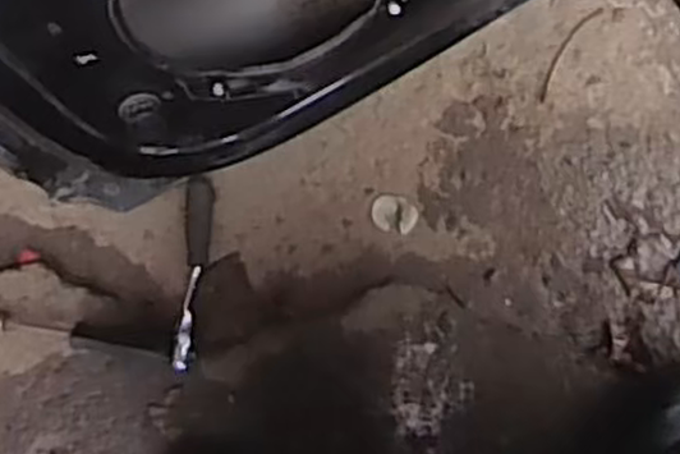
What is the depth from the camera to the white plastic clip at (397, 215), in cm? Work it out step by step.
Edges: (369, 215), (420, 215)
True size across the view ≈ 4.0 cm
Size in the image = 420 - 369 = 51 px
Focal length ≈ 930 px
Depth = focal length * true size / size in the image = 930 * 4.0 / 51 = 72.9 cm
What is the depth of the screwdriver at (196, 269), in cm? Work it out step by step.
Edges: (202, 175), (184, 373)
True size across the view ≈ 15.7 cm
Size in the image = sqrt((202 - 184)^2 + (373 - 175)^2) = 199 px
Depth = focal length * true size / size in the image = 930 * 15.7 / 199 = 73.4 cm
